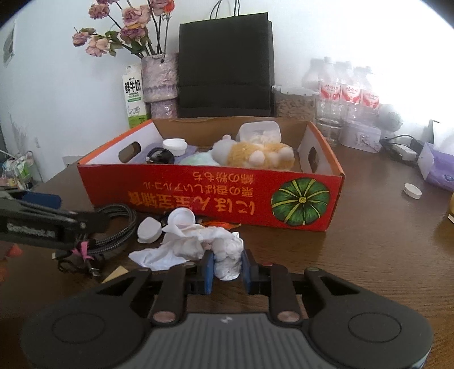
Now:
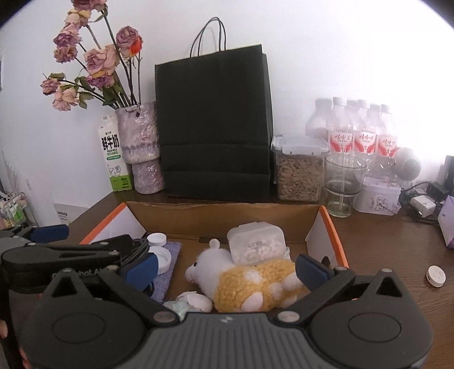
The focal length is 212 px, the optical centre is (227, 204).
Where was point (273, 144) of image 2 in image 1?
[273, 86]
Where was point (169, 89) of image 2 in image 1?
[191, 42]
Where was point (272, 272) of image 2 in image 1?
[271, 146]
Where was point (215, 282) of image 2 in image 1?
[227, 150]
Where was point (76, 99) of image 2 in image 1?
[107, 48]
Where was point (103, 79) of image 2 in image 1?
[136, 30]
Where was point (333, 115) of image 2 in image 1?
[324, 70]
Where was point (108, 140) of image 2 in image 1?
[131, 85]
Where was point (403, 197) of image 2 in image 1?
[385, 143]
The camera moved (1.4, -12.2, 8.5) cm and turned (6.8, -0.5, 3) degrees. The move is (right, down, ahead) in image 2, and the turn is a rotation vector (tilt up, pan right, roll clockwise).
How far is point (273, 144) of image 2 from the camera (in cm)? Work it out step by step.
In image 1: (273, 86)
Lens distortion: too large to triangulate
Estimated depth ≈ 40.8 cm
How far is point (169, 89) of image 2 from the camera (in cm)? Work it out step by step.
In image 1: (191, 42)
Lens distortion: too large to triangulate
Estimated depth ≈ 40.4 cm
